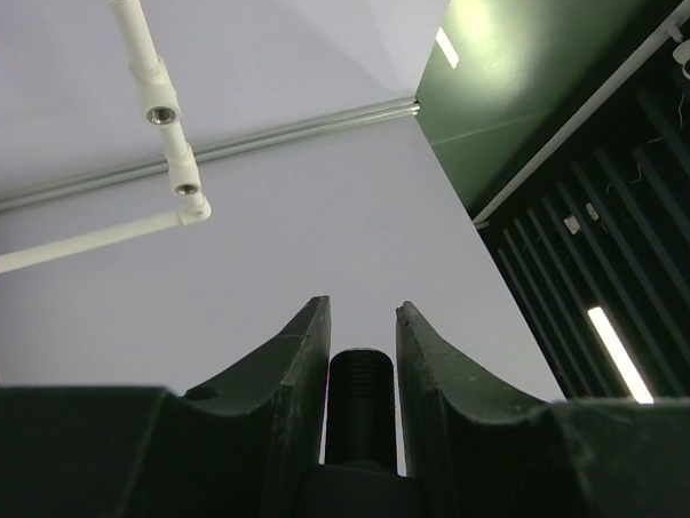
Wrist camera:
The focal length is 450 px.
Query: Which is closer to where the photo was taken from, point (422, 343) or point (491, 31)? Reply in plain English.
Result: The closer one is point (422, 343).
Query: Estimate the distance from the camera to point (647, 435). Use m. Reply in plain English.
Result: Approximately 0.031 m.
Query: How far away from the viewer does point (88, 160) sit? Use m. Reply in plain English.
Result: The camera is 0.876 m from point (88, 160).
Query: Please report the distance between the lens and point (669, 138). Use m. Reply in plain English.
Result: It's about 1.464 m away.
Query: How far away does point (462, 240) sit from the point where this was shot? Use m. Reply in plain English.
Result: Approximately 0.967 m.
